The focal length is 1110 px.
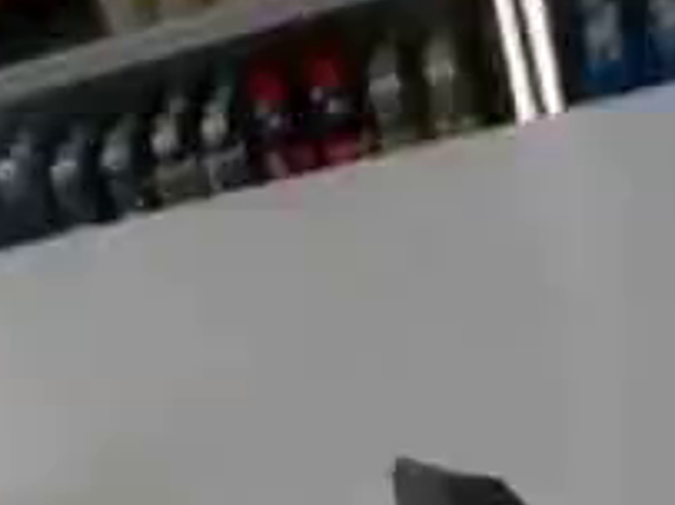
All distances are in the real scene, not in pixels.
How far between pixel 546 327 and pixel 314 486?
111 mm

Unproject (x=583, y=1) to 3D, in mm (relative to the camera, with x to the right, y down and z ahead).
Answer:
(295, -309, 1429)

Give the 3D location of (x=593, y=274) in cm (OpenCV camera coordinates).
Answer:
(9.6, 0.8, 44.8)

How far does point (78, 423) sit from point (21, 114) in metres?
1.260

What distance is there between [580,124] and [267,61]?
3.128 ft

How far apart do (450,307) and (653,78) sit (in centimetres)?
95.6

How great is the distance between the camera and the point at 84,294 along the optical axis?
21.81 inches

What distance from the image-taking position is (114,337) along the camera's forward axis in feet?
1.647

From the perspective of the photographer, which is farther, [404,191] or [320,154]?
[320,154]

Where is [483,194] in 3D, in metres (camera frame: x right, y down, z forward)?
(0.065, -0.027, 0.533)

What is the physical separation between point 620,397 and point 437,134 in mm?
1030

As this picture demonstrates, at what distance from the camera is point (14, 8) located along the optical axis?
1366 millimetres

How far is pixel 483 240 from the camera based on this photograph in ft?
1.616

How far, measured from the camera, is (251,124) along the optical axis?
4.667 feet

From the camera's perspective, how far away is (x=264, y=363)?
44.8 cm

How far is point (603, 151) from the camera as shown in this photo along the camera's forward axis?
1.787 feet

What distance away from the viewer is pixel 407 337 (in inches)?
17.33

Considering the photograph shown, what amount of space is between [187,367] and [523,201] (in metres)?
0.172

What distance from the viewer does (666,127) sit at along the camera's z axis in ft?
1.802
